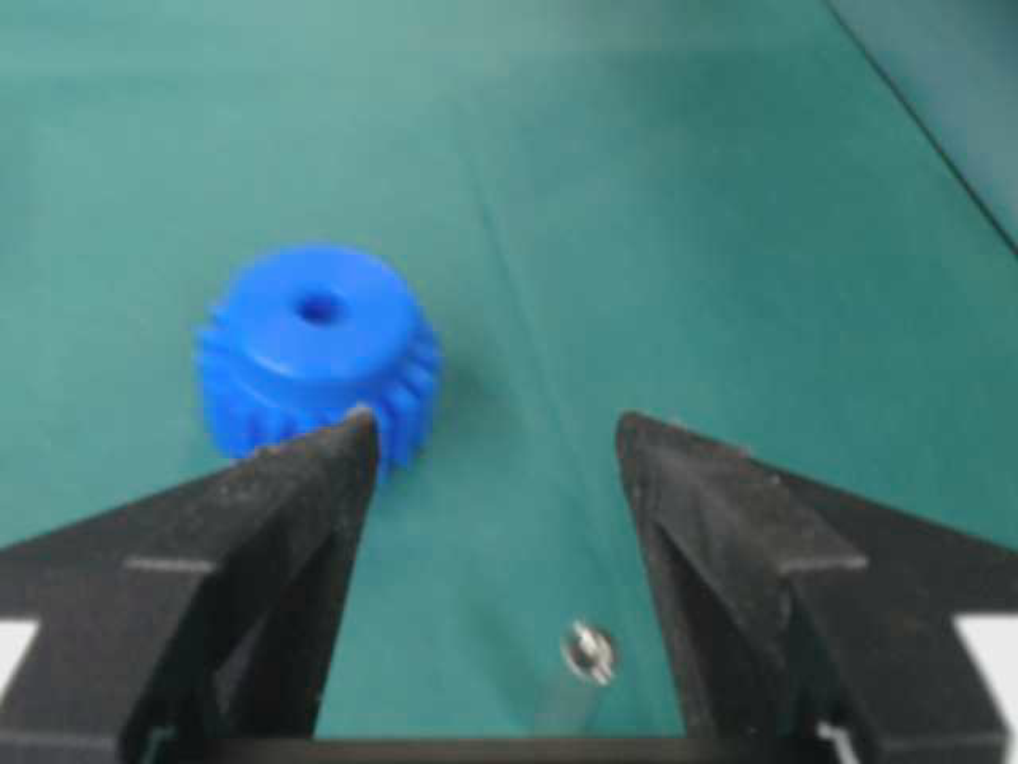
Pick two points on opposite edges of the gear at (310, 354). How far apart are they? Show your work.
True size ≈ 6.5 cm
Edge pixels: (198, 339), (438, 373)
Apparent size = sqrt((438 - 198)^2 + (373 - 339)^2) = 242 px
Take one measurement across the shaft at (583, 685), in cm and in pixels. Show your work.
True size ≈ 1.2 cm
Edge pixels: (556, 676), (604, 692)
Apparent size = sqrt((604 - 556)^2 + (692 - 676)^2) = 51 px
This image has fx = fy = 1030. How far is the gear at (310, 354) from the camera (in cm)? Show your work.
Depth = focal length * true size / apparent size = 1030 * 6.5 / 242 = 27.7 cm
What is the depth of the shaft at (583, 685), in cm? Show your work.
Depth = focal length * true size / apparent size = 1030 * 1.2 / 51 = 24.2 cm
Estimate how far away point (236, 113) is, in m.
0.399
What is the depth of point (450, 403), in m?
0.313
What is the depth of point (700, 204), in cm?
39.7
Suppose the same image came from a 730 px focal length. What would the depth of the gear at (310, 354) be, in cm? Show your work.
Depth = focal length * true size / apparent size = 730 * 6.5 / 242 = 19.6 cm
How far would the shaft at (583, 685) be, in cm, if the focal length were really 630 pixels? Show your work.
Depth = focal length * true size / apparent size = 630 * 1.2 / 51 = 14.8 cm
